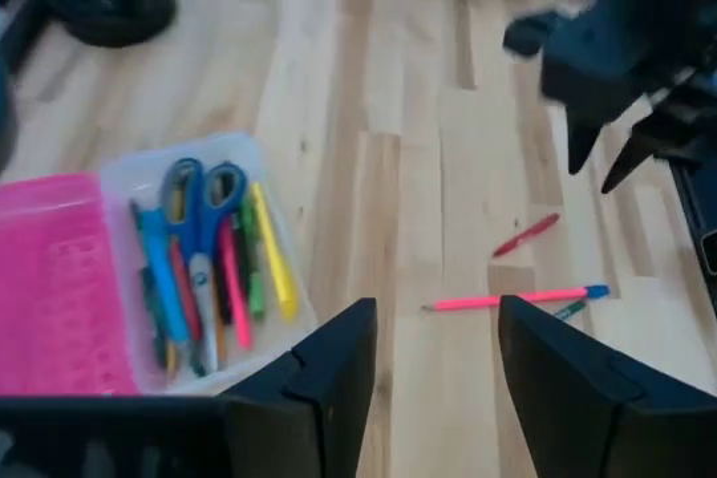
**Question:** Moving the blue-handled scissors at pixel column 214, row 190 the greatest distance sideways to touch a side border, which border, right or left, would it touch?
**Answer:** right

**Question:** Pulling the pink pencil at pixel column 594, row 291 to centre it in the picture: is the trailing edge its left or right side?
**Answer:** right

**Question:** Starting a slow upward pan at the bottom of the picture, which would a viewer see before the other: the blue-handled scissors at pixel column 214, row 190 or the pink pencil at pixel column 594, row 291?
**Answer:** the pink pencil

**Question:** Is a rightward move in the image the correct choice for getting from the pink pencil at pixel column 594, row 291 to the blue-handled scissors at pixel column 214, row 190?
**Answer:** no

